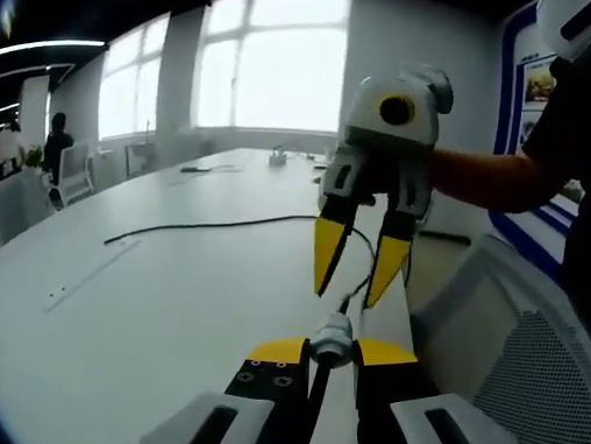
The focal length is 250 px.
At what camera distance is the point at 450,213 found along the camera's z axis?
2.221m

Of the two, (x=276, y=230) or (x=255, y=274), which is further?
(x=276, y=230)

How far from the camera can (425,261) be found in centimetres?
194.5

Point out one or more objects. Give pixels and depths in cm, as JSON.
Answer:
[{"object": "gland", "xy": [329, 340], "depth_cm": 10.4}]

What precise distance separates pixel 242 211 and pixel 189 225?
16.3 centimetres

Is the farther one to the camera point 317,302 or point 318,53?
point 318,53

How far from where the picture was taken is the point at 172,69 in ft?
8.345

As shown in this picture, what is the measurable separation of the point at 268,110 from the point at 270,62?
54.5 cm

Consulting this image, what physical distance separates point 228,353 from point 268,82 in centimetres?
263.0

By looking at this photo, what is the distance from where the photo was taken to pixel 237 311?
0.331 metres

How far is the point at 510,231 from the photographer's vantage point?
54.75 inches

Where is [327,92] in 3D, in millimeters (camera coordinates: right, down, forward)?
(279, -1274, 2179)

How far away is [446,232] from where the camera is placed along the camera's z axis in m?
2.305

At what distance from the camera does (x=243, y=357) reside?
259 mm

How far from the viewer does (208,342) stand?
274 millimetres

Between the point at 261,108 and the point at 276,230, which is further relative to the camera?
the point at 261,108

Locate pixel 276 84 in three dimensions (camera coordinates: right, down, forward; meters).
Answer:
(-0.242, -1.431, 2.299)

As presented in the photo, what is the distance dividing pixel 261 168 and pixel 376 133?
113.2 centimetres
